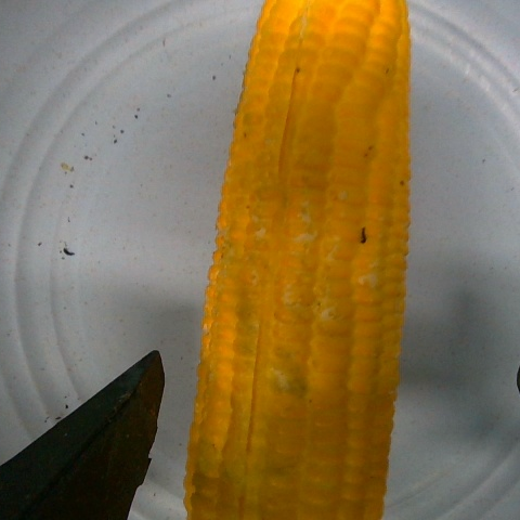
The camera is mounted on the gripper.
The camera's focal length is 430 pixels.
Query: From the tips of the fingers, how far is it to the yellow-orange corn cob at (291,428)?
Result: 1.8 cm
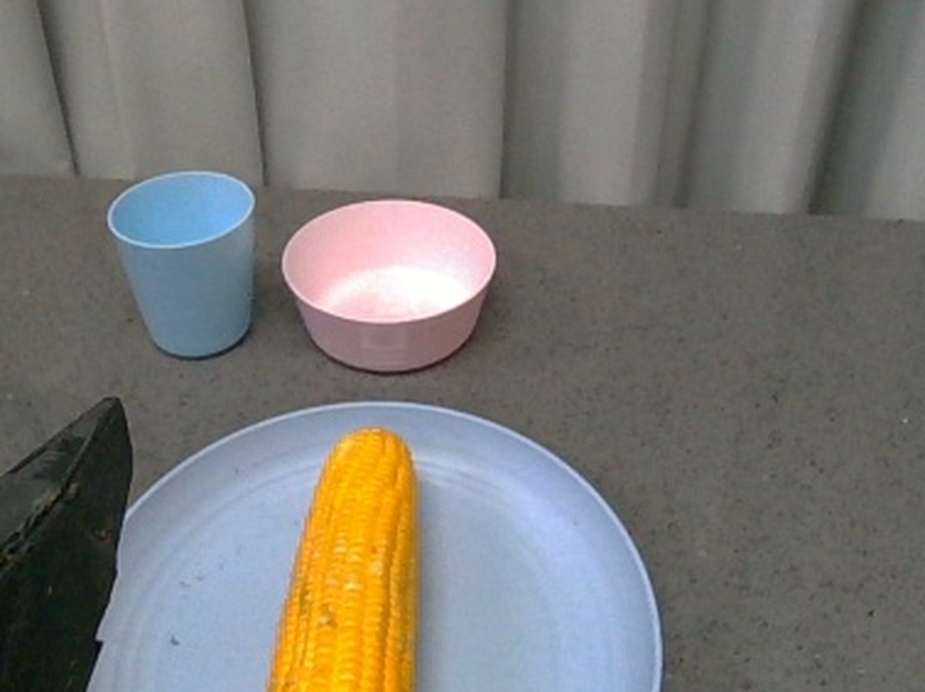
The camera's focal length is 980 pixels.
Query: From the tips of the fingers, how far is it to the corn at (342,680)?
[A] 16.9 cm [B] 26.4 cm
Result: B
